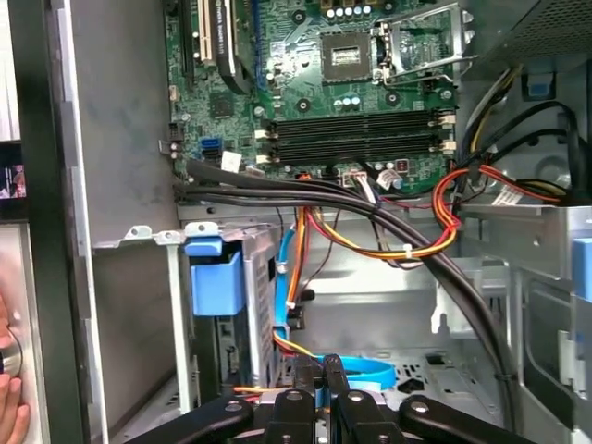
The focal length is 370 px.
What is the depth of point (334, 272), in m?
0.336
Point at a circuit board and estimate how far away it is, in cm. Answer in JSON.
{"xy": [292, 32], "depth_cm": 31.1}
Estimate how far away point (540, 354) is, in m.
0.187
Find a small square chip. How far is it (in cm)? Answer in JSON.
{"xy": [346, 50], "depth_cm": 30.5}
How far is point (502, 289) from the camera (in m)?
0.251
